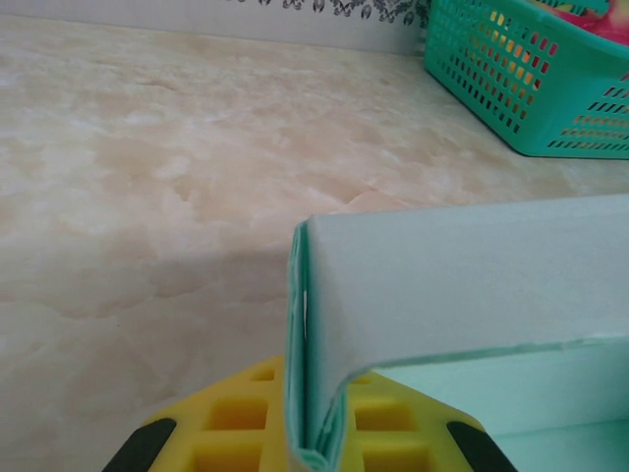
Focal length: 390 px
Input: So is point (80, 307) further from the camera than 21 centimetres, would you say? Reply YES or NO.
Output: NO
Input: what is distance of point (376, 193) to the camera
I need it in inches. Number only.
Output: 10.1
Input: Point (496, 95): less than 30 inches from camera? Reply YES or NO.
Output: YES
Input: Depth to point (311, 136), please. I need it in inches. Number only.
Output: 11.3
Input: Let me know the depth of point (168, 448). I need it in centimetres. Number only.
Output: 5.5
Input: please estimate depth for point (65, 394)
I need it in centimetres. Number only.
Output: 13.0
